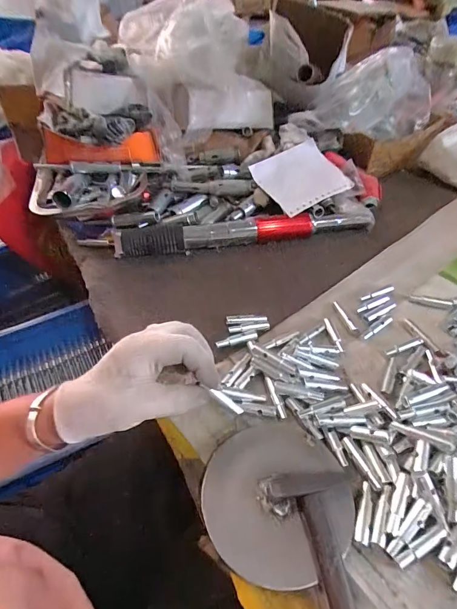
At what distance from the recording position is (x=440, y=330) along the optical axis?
449mm

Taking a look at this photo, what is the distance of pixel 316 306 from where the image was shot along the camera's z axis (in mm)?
510

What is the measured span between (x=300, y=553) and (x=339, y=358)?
0.685ft

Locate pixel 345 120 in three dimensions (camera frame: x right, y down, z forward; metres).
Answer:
(0.188, -0.297, 0.585)

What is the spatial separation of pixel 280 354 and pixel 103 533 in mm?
301

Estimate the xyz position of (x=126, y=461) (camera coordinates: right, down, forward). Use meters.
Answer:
(-0.140, 0.215, 0.498)

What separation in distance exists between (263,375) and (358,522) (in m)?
0.156

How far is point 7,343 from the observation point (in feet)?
2.305

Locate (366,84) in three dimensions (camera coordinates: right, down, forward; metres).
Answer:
(0.215, -0.344, 0.568)

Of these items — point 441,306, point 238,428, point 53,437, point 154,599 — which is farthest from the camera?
point 441,306

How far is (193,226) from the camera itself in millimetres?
561

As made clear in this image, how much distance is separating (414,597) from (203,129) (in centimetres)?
63.2

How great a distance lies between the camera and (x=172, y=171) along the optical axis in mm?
618

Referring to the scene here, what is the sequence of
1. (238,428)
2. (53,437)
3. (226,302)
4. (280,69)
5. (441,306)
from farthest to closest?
1. (280,69)
2. (226,302)
3. (441,306)
4. (238,428)
5. (53,437)

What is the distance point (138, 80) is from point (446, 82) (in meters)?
0.586

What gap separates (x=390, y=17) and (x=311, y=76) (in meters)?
0.533

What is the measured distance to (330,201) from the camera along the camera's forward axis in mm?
574

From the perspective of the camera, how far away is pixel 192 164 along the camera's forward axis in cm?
63.4

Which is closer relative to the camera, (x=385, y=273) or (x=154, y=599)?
(x=154, y=599)

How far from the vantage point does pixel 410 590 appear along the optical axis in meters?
0.277

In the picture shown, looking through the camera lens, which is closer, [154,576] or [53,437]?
[53,437]

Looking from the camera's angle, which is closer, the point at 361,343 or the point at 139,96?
the point at 361,343

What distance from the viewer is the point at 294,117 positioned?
0.626 metres
